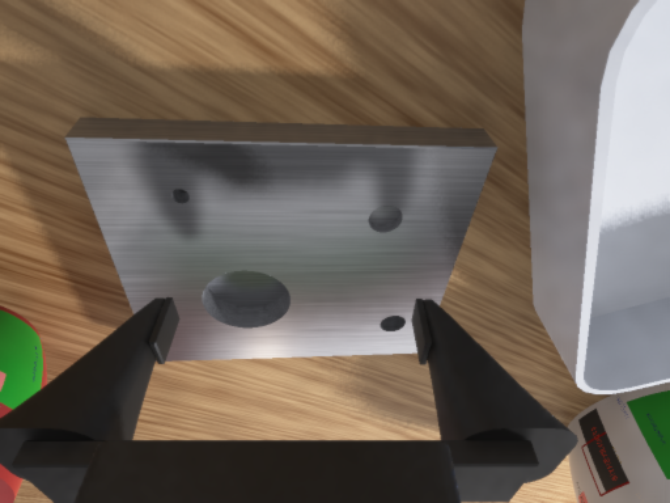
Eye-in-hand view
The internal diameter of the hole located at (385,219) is 1.2 cm.
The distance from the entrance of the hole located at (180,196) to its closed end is 0.6 cm.
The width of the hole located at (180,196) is 0.6 cm.
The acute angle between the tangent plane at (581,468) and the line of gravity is 15°.
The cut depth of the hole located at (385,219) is 0.4 cm.
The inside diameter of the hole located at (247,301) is 3.5 cm.
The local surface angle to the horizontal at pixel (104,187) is 0°.
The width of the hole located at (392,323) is 1.1 cm.
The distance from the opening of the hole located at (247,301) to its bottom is 1.2 cm.
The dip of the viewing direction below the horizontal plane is 47°.
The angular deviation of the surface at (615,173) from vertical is 90°.
